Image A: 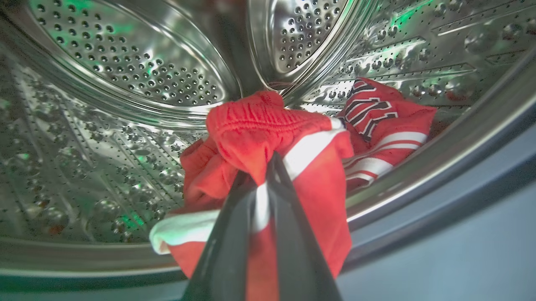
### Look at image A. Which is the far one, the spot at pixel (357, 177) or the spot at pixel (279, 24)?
the spot at pixel (279, 24)

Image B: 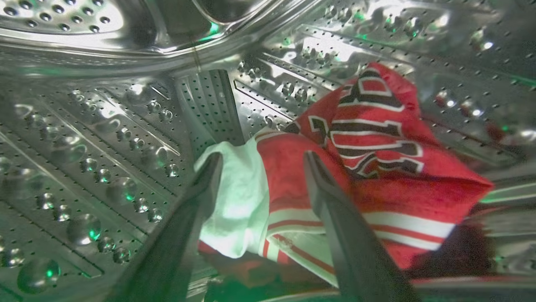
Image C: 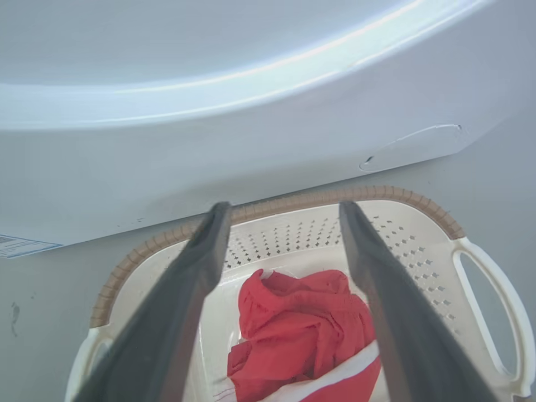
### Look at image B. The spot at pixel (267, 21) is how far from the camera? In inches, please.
10.6 in

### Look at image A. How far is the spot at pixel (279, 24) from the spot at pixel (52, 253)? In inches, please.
15.3 in

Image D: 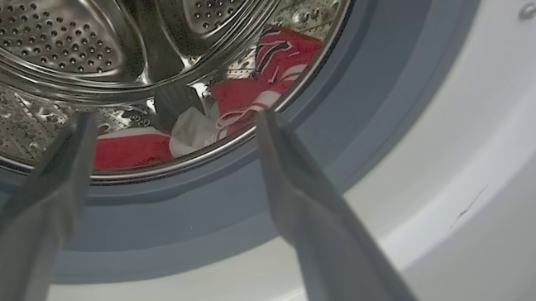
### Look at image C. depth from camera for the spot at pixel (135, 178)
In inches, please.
9.3 in

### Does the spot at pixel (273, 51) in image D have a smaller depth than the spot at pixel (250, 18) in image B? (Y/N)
N

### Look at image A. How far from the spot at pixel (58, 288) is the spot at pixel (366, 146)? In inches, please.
11.2 in

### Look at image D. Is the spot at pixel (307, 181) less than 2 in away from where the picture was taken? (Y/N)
N

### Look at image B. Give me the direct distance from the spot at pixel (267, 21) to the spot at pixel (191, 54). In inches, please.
4.3 in

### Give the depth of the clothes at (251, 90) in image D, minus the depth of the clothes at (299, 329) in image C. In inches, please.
5.0 in

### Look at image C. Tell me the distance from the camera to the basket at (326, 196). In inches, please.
9.2 in

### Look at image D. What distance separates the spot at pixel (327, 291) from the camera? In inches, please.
2.8 in

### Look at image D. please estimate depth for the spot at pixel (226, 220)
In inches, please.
10.7 in

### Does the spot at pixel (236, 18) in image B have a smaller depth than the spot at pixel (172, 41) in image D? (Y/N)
Y

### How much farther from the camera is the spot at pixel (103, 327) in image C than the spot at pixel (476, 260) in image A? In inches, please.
3.4 in

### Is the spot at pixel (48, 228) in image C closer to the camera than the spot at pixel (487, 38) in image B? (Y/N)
N

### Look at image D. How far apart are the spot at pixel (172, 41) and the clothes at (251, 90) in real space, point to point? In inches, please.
9.7 in

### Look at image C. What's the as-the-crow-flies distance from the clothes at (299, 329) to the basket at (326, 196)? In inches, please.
5.7 in

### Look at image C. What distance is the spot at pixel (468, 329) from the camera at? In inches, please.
8.9 in

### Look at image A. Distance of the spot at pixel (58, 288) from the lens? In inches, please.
4.2 in

